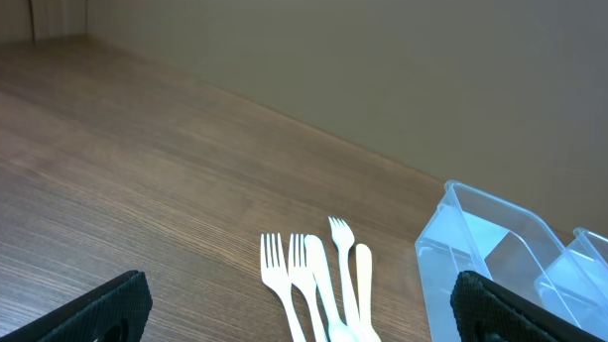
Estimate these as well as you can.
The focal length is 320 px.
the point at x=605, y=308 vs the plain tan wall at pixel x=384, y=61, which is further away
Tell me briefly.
The plain tan wall at pixel x=384, y=61 sits farther back.

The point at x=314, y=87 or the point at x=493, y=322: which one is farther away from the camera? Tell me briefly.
The point at x=314, y=87 lies farther out.

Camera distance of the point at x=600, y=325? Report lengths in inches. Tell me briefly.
13 inches from the camera.

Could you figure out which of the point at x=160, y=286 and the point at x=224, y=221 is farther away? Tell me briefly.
The point at x=224, y=221 is deeper.

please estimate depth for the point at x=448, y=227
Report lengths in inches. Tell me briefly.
Estimated at 14 inches.

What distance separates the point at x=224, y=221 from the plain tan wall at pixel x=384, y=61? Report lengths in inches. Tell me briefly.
Approximately 15 inches.

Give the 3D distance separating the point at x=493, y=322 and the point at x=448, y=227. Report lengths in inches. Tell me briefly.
Close to 12 inches.

